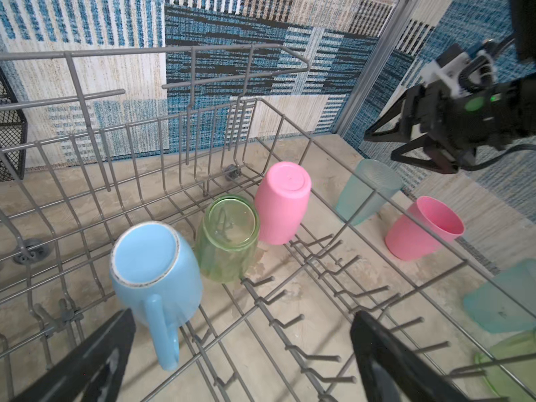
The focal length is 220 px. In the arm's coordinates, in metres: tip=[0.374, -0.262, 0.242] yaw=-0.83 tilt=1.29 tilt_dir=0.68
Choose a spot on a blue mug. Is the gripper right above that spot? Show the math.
Blue mug: at (154, 265)
Spot straight below the gripper: (197, 401)
Gap right in the image ≈ -0.055 m
Gap up in the image ≈ 0.065 m
Image right, in the arm's axes = (cos(yaw), sin(yaw)) = (cos(-0.83), sin(-0.83)) = (0.675, -0.738)
Image up, in the arm's axes = (-sin(yaw), cos(yaw)) = (0.738, 0.675)
Move = gap right × image right + gap up × image up = -0.055 × (0.675, -0.738) + 0.065 × (0.738, 0.675) = (0.011, 0.084) m
New position = tip + move = (0.374, -0.262) + (0.011, 0.084) = (0.385, -0.178) m
Distance to move = √(0.011² + 0.084²) = 0.085 m
Lined up (within 0.02 m)? 0.085 ≥ 0.02, so no
